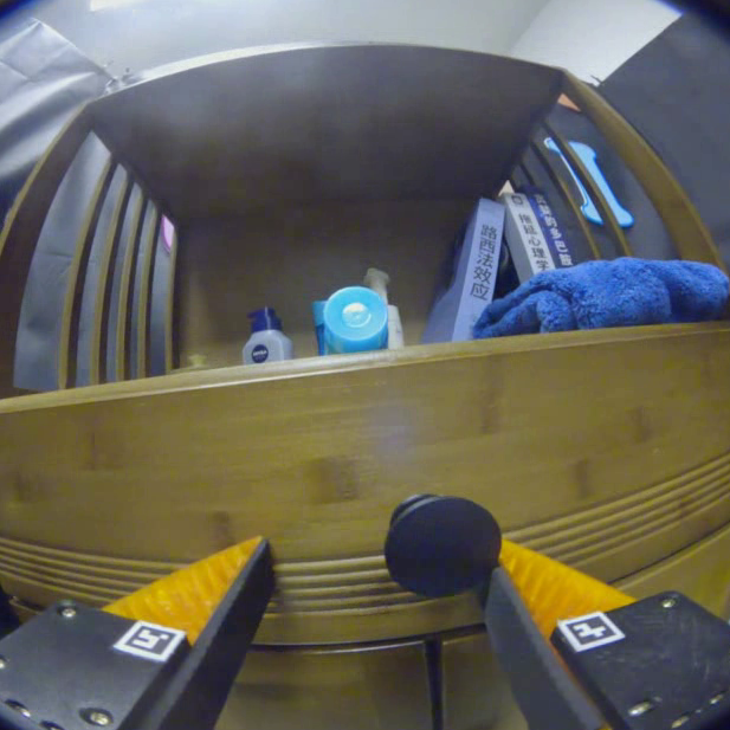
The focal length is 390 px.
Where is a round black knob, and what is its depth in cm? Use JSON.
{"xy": [441, 544], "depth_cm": 11.4}
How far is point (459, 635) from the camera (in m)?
0.140
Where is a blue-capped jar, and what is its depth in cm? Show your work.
Location: (353, 318)
Edge pixels: (322, 320), (387, 320)
Size in pixels = 387 − 322 = 65 px
Physical size ≈ 3.0 cm
Depth = focal length × physical size ÷ size in pixels = 390 × 3.0 ÷ 65 = 18.0 cm
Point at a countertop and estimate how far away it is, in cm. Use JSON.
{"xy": [218, 373], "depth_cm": 15.9}
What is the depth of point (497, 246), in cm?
38.7
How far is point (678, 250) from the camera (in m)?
0.227
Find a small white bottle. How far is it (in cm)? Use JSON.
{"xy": [266, 338], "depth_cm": 43.6}
